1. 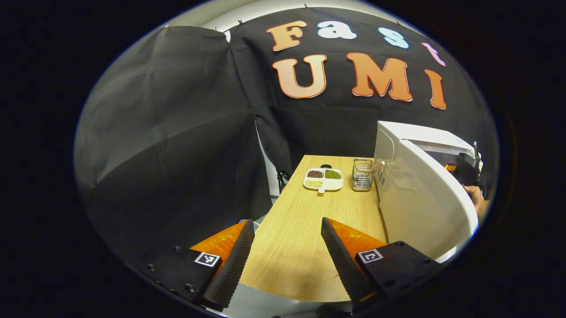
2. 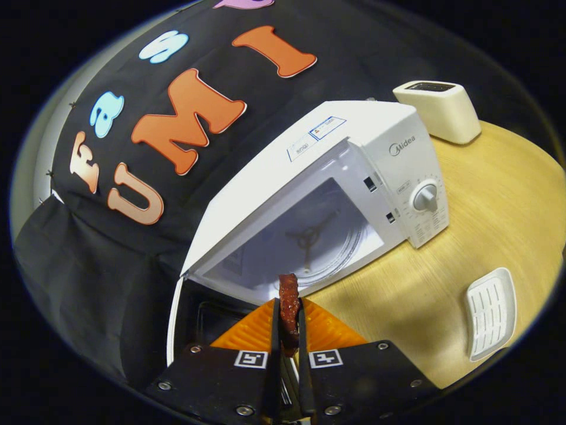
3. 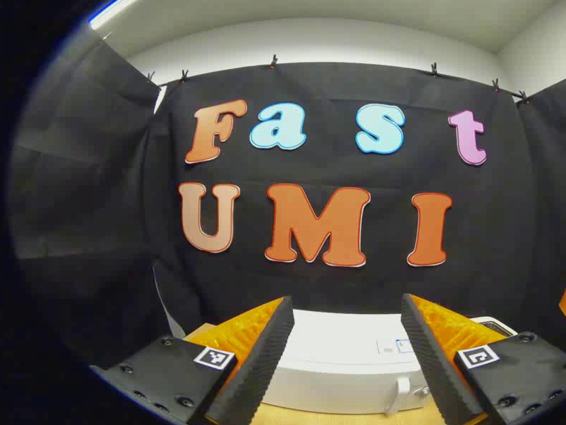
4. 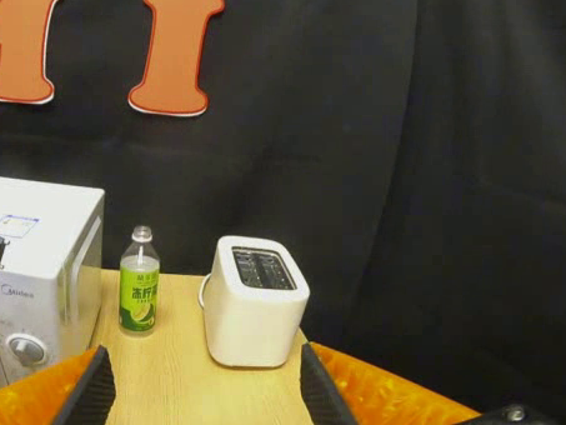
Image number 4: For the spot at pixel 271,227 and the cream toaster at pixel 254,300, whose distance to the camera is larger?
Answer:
the spot at pixel 271,227
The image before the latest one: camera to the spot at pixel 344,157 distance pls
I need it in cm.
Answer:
about 74.8 centimeters
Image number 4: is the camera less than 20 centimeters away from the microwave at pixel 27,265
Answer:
no
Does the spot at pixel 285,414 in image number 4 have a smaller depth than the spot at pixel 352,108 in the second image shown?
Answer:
no
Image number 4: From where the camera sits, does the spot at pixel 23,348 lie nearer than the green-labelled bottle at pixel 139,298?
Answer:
yes
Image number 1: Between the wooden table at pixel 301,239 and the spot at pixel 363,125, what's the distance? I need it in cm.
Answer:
about 70.6 centimeters
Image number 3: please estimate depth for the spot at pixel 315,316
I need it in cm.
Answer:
about 53.9 centimeters
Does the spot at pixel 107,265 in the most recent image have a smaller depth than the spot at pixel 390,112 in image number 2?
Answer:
no
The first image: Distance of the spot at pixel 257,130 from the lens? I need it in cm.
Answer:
about 94.2 centimeters
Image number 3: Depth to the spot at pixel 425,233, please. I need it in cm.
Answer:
about 66.5 centimeters
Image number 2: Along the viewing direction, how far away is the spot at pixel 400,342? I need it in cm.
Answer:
about 17.6 centimeters
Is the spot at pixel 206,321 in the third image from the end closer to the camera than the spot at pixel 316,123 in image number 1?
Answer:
yes
